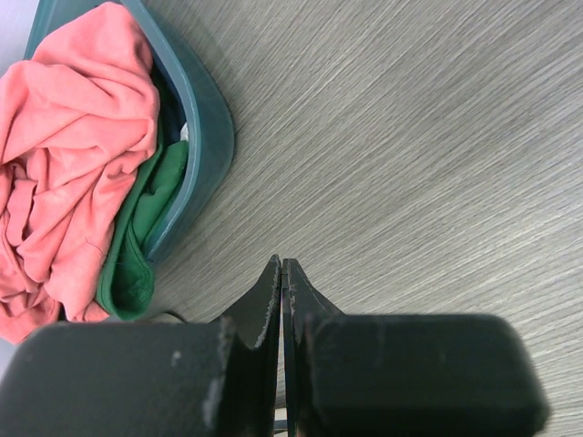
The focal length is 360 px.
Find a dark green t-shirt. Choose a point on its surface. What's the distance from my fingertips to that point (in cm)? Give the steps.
Where the fingertips would meet: pixel (284, 264), depth ≈ 14.9 cm
Dark green t-shirt: pixel (137, 246), depth ≈ 27.9 cm
Ahead = object depth − fingertip depth = 27.9 − 14.9 = 13.0 cm
Right of the fingertips ≈ -11.8 cm
Down from the fingertips ≈ 0.2 cm
Distance = √(ahead² + right² + down²) = √(13.0² + (-11.8)² + 0.2²) = 17.6 cm
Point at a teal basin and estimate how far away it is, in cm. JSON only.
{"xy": [208, 127], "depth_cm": 25.3}
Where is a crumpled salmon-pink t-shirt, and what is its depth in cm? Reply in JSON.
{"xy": [68, 137], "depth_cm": 27.2}
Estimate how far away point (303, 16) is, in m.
0.267
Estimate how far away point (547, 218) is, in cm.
20.2
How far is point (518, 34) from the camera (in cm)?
19.6
